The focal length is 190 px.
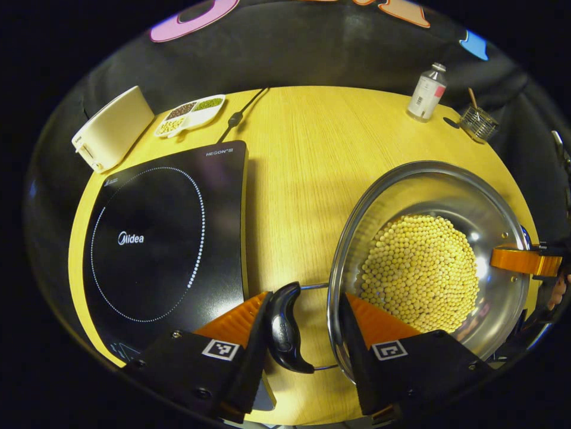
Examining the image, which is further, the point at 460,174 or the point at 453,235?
the point at 453,235

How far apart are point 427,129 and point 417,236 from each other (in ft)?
1.008

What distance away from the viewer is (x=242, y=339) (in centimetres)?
7.7

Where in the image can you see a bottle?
(427, 92)

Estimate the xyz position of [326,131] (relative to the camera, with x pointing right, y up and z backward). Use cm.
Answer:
(6.2, 15.1, -27.5)

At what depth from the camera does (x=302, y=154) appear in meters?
0.252

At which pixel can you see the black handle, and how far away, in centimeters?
(283, 328), 10.1 centimeters

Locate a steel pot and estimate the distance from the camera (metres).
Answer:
[431, 185], 0.140 metres

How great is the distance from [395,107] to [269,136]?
12.31 inches

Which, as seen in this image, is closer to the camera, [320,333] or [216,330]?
[216,330]

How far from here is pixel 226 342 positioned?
0.066 m

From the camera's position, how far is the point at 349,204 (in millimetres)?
209

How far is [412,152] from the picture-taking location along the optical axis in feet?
0.811

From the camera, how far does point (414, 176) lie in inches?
5.15

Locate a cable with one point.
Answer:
(235, 116)

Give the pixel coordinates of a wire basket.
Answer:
(478,124)

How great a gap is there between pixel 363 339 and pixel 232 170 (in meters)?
0.189

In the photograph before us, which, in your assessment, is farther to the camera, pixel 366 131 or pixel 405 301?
pixel 366 131

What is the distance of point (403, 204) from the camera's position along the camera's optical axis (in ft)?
0.521

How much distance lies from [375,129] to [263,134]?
19.2 centimetres

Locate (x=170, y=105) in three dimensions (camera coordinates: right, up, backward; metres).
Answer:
(-0.337, 0.344, -0.378)

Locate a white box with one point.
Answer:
(112, 128)

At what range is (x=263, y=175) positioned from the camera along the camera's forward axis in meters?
0.238
